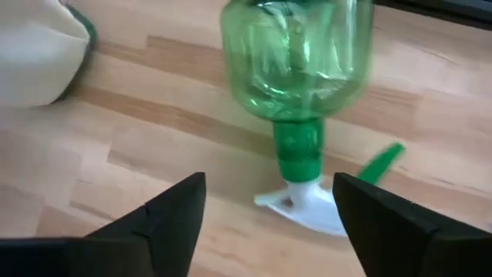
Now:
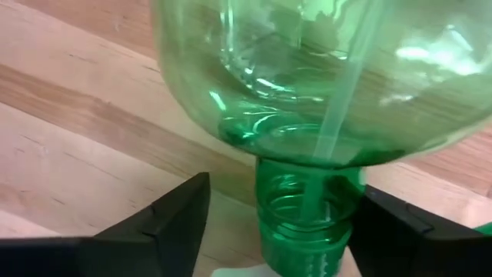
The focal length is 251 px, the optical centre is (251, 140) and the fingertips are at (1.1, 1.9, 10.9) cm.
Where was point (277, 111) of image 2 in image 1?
[281, 104]
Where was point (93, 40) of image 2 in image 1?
[173, 77]
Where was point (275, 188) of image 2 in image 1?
[285, 134]
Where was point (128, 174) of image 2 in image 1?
[203, 147]
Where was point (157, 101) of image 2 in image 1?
[212, 105]
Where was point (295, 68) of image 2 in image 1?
[287, 81]
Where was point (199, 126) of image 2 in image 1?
[249, 113]
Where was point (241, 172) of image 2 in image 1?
[264, 140]
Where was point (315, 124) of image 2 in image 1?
[301, 109]
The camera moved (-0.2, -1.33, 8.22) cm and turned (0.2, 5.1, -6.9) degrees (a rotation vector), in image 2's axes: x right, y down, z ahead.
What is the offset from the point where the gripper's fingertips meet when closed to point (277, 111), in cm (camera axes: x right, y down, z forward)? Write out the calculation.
Same point in image 1: (281, 104)
Lens distortion: small
Corrected for the turn = (281, 104) rotated by (-0.2, -5.1, 6.9) degrees = (263, 108)
Disparity in x = 263 - 277 = -14 px
Pixels from centre = 263 - 251 = 12 px
Depth = (focal length * move right - pixels from centre * move ahead) / disparity = (251 * (-0.2) - 12 * 8.22) / (-14) = (-50.2 - 98.64) / (-14) = -148.84 / (-14) = 10.6 cm
Right of the camera = (x - centre x) * depth / focal length = (277 - 251) * 10.6 / 251 = 1.1 cm
Down from the camera = (y - centre y) * depth / focal length = (111 - 140) * 10.6 / 251 = -1.2 cm
From the fingertips = (right, down, depth) - fingertips = (1.1, -1.2, 10.6) - (1.1, 1.9, 10.9) = (0.0, -3.1, -0.3) cm
If I closed now, would that point be between the fingertips? no
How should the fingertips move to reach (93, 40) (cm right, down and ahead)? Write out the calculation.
Same point in image 1: (173, 77)
Lens distortion: small
Corrected for the turn = (173, 77) rotated by (-0.2, -5.1, 6.9) degrees = (156, 65)
Disparity in x = 156 - 93 = 63 px
Pixels from centre = 156 - 251 = -95 px
Depth = (focal length * move right - pixels from centre * move ahead) / disparity = (251 * (-0.2) - (-95) * 8.22) / 63 = (-50.2 - (-780.9)) / 63 = 730.7 / 63 = 11.6 cm
Right of the camera = (x - centre x) * depth / focal length = (93 - 251) * 11.6 / 251 = -7.3 cm
Down from the camera = (y - centre y) * depth / focal length = (40 - 140) * 11.6 / 251 = -4.6 cm
From the fingertips = (right, down, depth) - fingertips = (-7.3, -4.6, 11.6) - (1.1, 1.9, 10.9) = (-8.4, -6.5, 0.7) cm
If I closed now, would that point be between the fingertips? no
